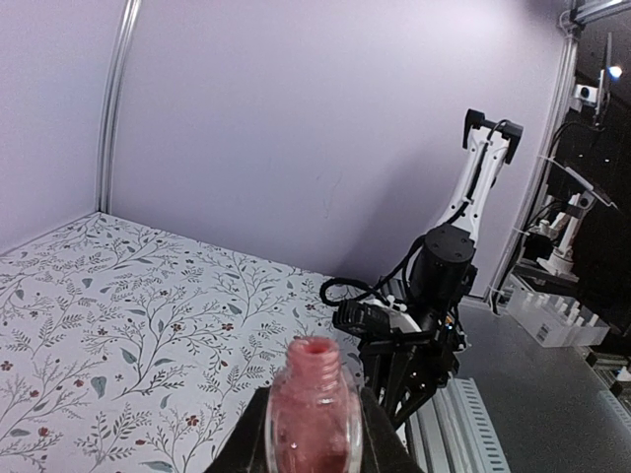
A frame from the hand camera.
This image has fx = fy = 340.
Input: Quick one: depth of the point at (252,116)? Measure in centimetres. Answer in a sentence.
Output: The depth of the point at (252,116) is 68.2 cm.
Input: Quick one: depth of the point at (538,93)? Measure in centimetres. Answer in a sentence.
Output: The depth of the point at (538,93) is 60.3 cm.
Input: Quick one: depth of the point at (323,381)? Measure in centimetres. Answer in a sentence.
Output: The depth of the point at (323,381) is 7.1 cm.
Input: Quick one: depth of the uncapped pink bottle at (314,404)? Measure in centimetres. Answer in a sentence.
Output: The depth of the uncapped pink bottle at (314,404) is 7.0 cm.
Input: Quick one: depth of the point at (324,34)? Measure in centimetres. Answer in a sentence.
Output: The depth of the point at (324,34) is 61.7 cm.
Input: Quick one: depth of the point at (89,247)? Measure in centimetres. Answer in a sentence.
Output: The depth of the point at (89,247) is 55.5 cm.
